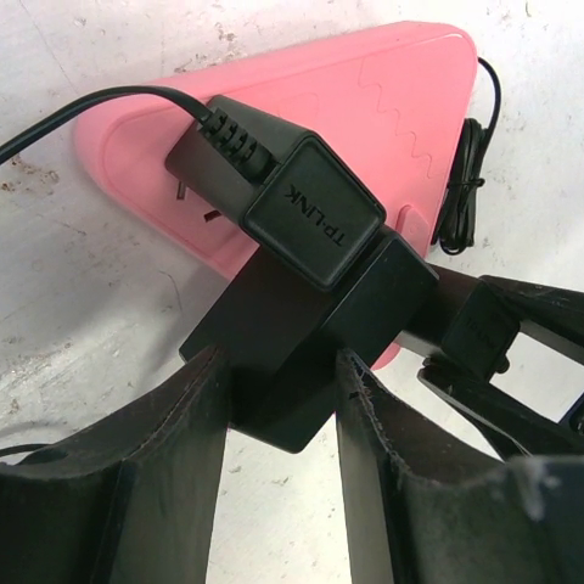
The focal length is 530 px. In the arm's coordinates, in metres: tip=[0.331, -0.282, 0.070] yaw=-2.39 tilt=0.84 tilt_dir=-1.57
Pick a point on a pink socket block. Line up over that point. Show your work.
Pink socket block: pixel (371, 85)
Where the gripper would land: (280, 358)
Offset right in the image: about 0.048 m
Offset up in the image: about 0.076 m
Image right, in the arm's axes = (cos(yaw), sin(yaw)) = (cos(-2.39), sin(-2.39)) = (-0.731, -0.683)
Image up, in the arm's axes = (-sin(yaw), cos(yaw)) = (0.683, -0.731)
Move = offset right * image right + offset up * image up = 0.048 * (-0.731, -0.683) + 0.076 * (0.683, -0.731) = (0.017, -0.088) m
Goal = tip + move = (0.331, -0.282) + (0.017, -0.088) = (0.348, -0.370) m
Distance to move = sqrt(0.017^2 + (-0.088)^2) = 0.090 m
Lined up before the move (within 0.02 m)? 0.090 >= 0.02, so no
